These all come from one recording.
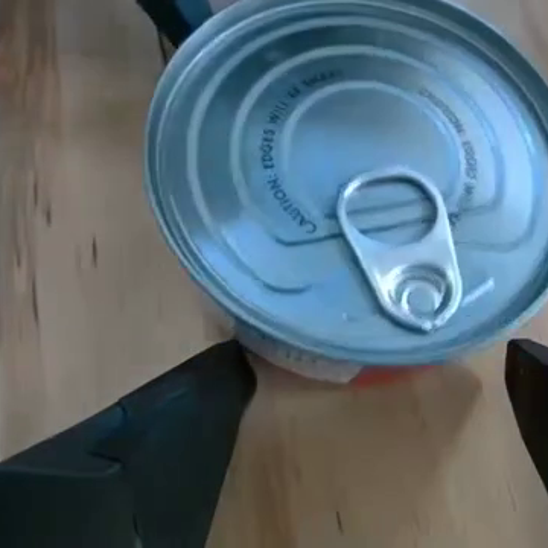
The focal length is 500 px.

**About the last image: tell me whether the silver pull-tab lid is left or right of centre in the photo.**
right

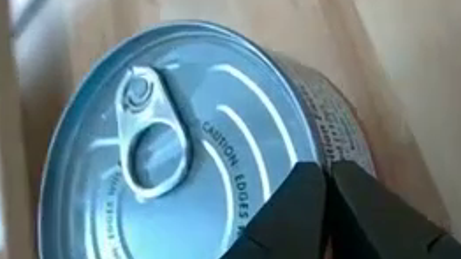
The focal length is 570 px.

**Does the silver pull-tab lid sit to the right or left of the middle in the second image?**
left

